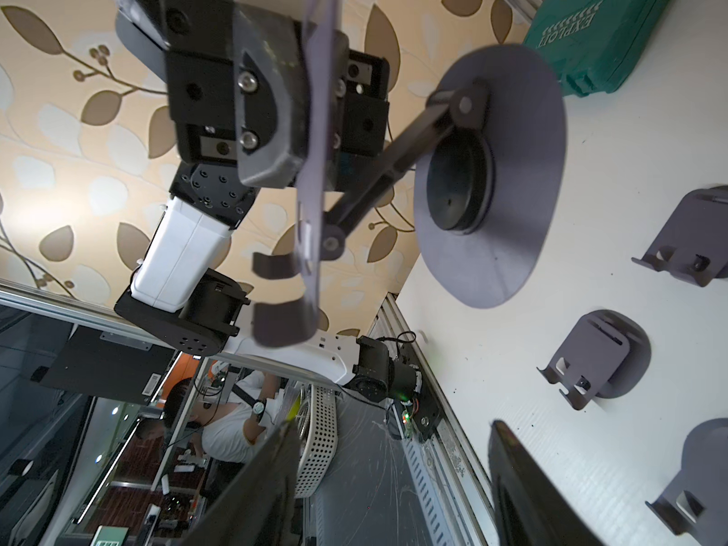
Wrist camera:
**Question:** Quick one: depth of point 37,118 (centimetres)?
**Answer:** 64.9

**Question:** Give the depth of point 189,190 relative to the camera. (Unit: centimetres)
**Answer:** 26.7

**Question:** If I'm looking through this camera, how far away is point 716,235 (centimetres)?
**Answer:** 23.4

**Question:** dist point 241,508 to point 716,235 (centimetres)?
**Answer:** 37.6

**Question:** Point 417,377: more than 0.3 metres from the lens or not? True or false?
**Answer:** true

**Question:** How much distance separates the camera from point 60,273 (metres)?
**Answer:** 0.759

